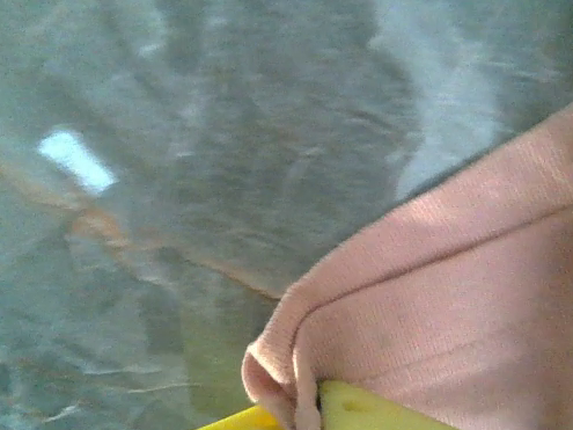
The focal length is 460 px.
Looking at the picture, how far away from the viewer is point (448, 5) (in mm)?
68

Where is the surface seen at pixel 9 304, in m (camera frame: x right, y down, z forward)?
(-0.049, 0.016, 0.081)

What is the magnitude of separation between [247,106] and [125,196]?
2.5 centimetres

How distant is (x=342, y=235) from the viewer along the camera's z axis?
79 mm

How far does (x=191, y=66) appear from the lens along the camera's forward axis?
0.069 m

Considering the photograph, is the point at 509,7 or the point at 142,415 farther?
the point at 142,415

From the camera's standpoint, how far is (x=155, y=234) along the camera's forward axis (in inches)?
3.06

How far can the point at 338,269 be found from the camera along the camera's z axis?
0.080m

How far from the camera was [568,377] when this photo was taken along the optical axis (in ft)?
0.286

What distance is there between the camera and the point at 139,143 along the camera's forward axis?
2.86 inches

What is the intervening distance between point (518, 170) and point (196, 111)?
5.3cm

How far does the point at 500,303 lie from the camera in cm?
8.0

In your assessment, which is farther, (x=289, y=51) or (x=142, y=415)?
(x=142, y=415)

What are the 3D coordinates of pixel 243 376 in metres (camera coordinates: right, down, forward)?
(-0.008, 0.031, 0.086)

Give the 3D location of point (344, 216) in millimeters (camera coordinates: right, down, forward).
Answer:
(10, 0, 78)

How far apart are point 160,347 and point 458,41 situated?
7.3cm

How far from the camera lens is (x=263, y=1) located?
6.7 centimetres

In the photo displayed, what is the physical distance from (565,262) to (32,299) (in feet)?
0.310
